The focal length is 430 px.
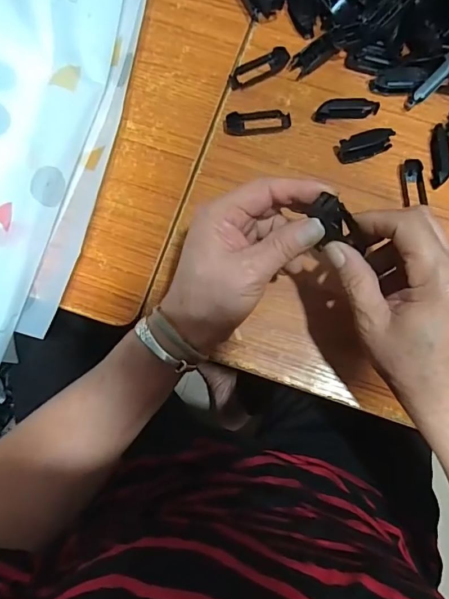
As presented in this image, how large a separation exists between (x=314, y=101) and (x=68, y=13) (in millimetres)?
230

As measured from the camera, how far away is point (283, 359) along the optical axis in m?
0.35

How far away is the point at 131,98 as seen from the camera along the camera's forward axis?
402mm

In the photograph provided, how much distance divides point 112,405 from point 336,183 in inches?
10.24

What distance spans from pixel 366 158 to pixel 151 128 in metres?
0.20

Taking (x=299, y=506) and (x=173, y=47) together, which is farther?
(x=173, y=47)

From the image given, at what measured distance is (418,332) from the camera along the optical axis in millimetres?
242

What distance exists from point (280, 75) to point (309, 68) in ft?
0.09

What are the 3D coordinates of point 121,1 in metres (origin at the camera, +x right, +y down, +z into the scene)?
(-0.093, -0.273, 0.410)

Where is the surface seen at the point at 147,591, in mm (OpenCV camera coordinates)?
(-38, 147, 220)

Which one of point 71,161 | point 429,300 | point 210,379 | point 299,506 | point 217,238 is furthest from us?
point 210,379

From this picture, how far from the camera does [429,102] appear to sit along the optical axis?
0.39 meters

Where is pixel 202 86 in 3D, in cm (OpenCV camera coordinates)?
(-1.9, -19.5, 40.1)

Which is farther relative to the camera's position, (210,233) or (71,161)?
(71,161)

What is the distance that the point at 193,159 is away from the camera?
38.9cm

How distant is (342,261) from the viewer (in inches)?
10.88

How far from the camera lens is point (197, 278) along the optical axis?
10.82 inches

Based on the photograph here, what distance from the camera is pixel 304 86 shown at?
39.3cm

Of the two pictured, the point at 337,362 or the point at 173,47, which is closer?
the point at 337,362

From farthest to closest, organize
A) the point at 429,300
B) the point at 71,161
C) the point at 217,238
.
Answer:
the point at 71,161
the point at 217,238
the point at 429,300

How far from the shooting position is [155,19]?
0.41 meters

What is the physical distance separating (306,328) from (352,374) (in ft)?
0.17

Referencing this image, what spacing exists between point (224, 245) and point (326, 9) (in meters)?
0.25
